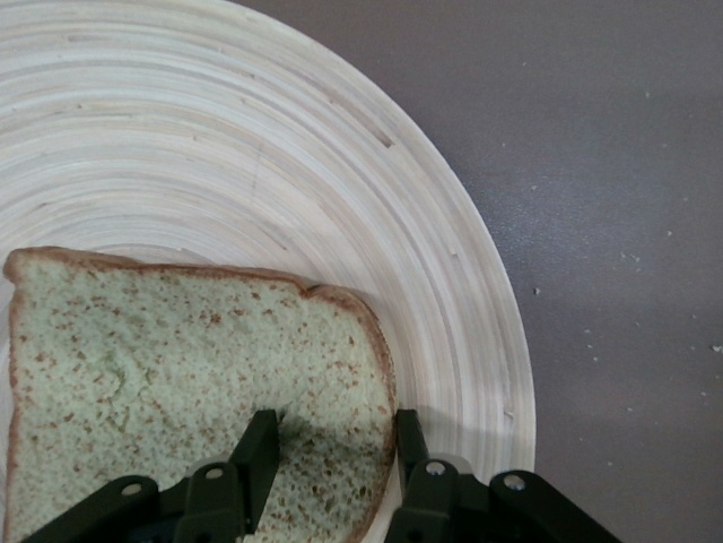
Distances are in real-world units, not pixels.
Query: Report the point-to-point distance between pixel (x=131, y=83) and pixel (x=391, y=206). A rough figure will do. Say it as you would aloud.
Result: Ten centimetres.
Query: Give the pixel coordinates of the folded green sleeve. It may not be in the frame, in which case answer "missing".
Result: missing
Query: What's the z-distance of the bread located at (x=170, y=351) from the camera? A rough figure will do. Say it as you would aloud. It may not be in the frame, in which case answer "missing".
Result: Sixteen centimetres.
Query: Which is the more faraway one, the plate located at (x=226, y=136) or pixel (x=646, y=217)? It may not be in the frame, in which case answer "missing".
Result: Pixel (x=646, y=217).
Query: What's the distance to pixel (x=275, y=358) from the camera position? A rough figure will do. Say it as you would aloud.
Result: Sixteen centimetres.
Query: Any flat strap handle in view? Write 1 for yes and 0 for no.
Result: 0
